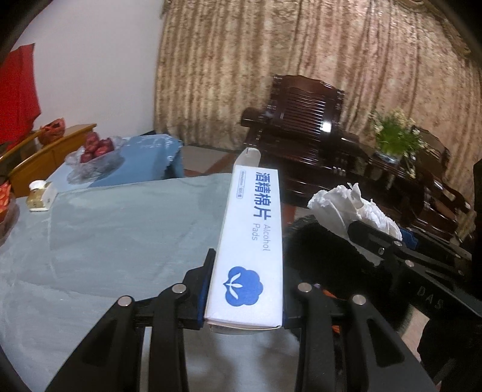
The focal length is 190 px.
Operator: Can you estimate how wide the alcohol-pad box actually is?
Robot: 0.031 meters
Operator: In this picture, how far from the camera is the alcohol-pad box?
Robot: 0.090 meters
